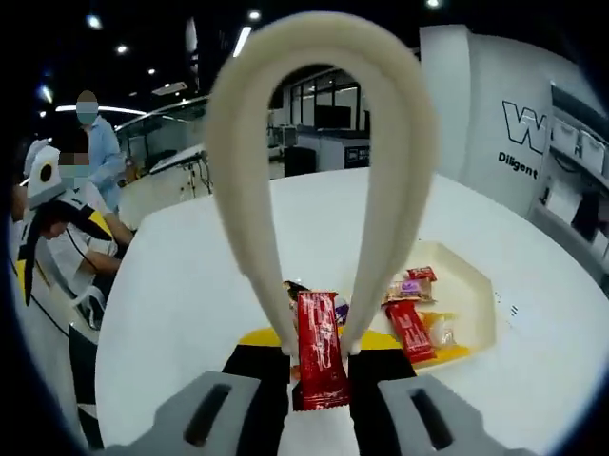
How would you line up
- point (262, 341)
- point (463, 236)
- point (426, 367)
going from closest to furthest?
point (262, 341), point (426, 367), point (463, 236)

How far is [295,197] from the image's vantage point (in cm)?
51.8

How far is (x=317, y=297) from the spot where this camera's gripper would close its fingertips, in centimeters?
1.9

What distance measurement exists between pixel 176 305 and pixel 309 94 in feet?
18.691

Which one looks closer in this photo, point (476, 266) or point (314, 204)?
point (476, 266)

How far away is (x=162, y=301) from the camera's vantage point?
0.221 m

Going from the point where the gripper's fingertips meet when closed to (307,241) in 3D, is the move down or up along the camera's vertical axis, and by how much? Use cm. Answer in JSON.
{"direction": "up", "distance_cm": 4.8}

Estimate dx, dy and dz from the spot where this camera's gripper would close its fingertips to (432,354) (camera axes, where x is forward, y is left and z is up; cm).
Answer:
(0.9, -9.5, -5.1)

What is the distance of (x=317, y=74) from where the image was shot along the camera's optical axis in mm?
3894

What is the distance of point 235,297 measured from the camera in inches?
9.52

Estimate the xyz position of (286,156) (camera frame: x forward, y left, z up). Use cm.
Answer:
(261.3, 39.6, 113.0)

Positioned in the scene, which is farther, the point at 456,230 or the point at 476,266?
the point at 456,230

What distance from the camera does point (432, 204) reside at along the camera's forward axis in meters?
0.495

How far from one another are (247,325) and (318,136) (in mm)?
2462

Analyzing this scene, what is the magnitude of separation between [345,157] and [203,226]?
191.6 cm

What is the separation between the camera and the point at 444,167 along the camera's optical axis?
1874mm

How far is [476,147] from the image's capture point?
1604mm

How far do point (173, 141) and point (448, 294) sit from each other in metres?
5.667

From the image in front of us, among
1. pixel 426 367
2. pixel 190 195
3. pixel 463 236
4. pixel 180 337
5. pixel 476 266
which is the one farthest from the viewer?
pixel 190 195

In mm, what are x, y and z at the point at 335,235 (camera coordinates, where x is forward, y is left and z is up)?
(364, -36, 4)

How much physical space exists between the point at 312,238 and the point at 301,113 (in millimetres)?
5515

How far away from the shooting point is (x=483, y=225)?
400mm

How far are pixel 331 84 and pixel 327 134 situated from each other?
2802 millimetres

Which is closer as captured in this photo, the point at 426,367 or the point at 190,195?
the point at 426,367

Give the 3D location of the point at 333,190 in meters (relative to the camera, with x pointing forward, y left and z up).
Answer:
(0.563, -0.052, 0.135)

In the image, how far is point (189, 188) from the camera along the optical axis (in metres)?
2.885

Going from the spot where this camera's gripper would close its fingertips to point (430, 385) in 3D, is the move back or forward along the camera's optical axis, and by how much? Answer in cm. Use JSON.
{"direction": "back", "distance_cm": 8.1}
